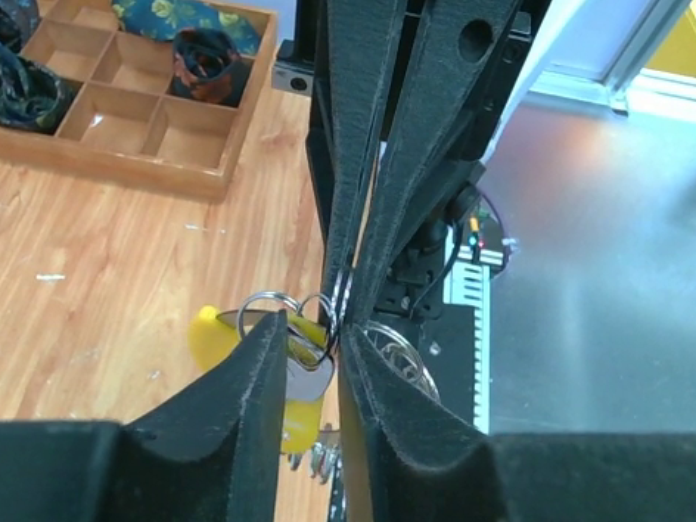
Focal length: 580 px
how far between the surface at x=593, y=314 and the surface at x=238, y=12
Answer in centimeters. Number only.
Answer:
53.6
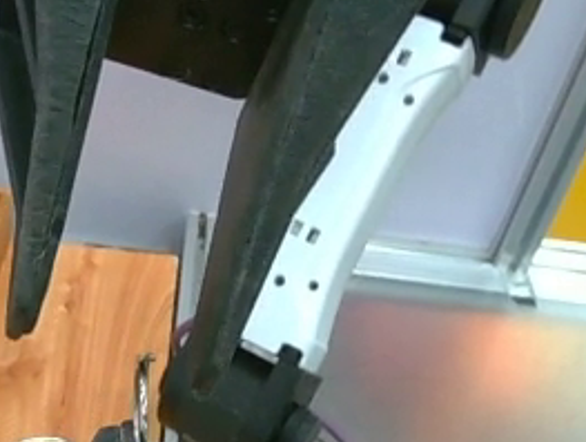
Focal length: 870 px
how far between the surface at x=457, y=132 and the surface at x=575, y=436
Answer in centimeters. Number only.
Answer:
26.5
